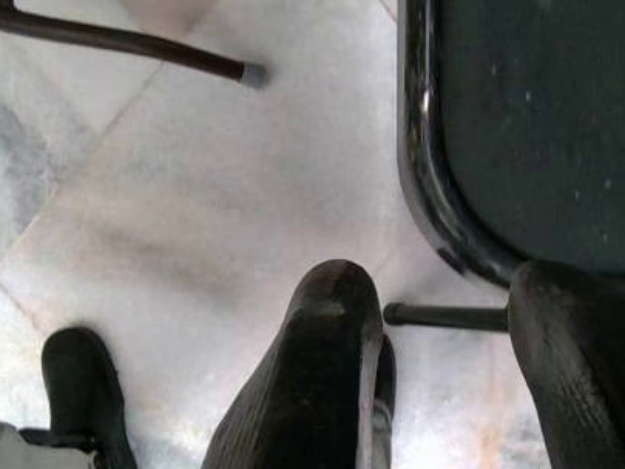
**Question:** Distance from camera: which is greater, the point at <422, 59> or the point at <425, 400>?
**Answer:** the point at <425, 400>

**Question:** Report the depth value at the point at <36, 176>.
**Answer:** 72 centimeters

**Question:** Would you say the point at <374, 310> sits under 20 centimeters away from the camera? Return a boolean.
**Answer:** true

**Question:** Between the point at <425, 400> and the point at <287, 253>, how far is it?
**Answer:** 21 centimeters

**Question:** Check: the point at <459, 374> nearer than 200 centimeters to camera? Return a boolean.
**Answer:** true

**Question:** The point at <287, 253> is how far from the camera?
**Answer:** 67 centimeters

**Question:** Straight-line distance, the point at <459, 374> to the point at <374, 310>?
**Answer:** 59 centimeters

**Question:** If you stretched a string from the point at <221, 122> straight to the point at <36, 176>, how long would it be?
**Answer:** 21 centimeters

